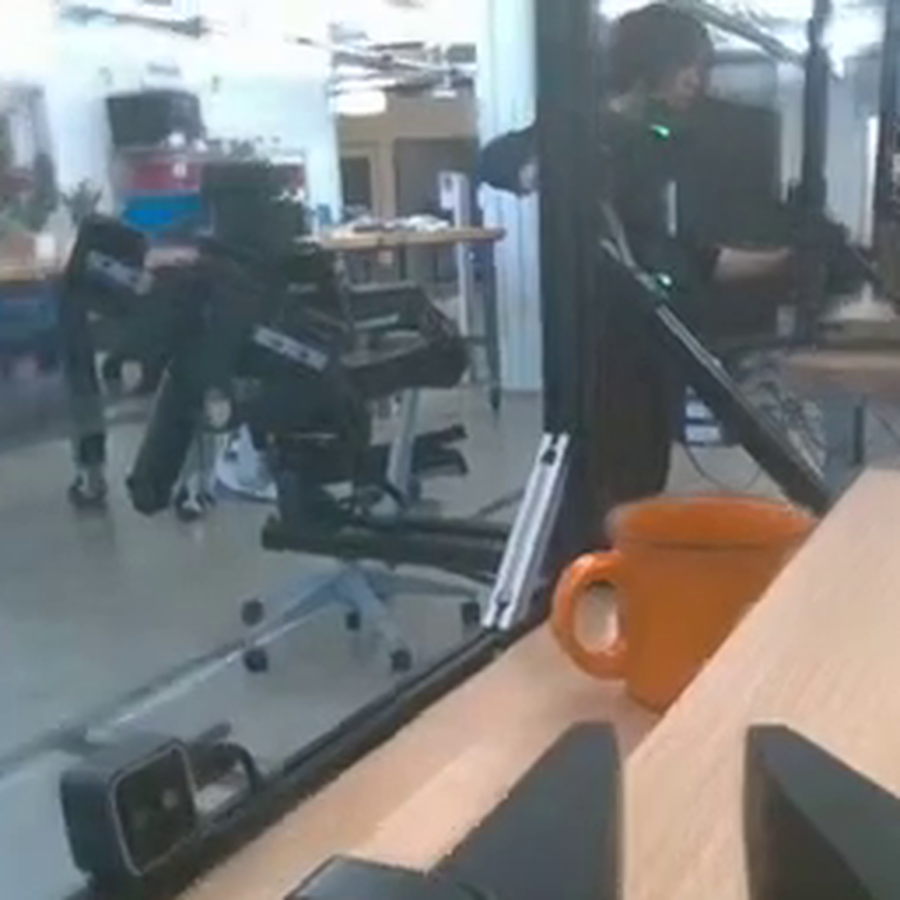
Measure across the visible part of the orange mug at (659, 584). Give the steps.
True span ≈ 13.0 cm
Opposite edges: (587, 675), (731, 494)
Span in the image = √((731 − 587)² + (675 − 494)²) = 231 px
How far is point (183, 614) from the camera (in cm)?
329.9
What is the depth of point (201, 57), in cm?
455.9
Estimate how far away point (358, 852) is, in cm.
48.6
